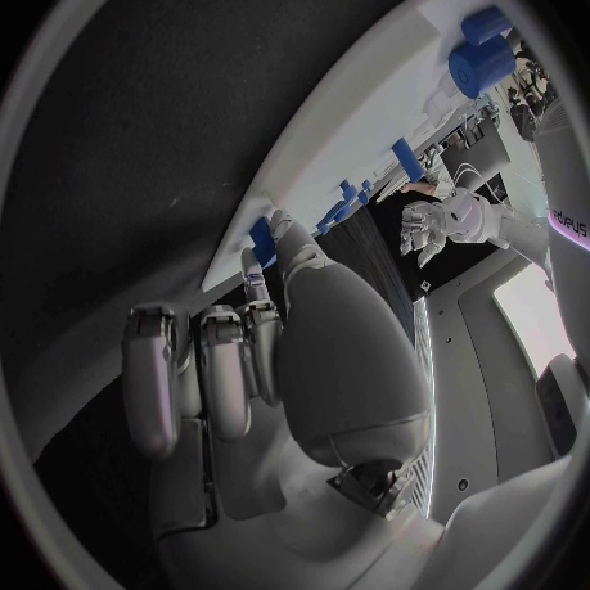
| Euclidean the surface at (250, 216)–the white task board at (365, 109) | 3.3in |
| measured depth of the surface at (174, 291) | 4.9in |
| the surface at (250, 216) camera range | 4.3in |
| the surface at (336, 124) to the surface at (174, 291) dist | 5.8in |
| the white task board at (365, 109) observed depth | 2.2in |
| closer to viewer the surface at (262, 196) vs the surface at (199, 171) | The surface at (199, 171) |
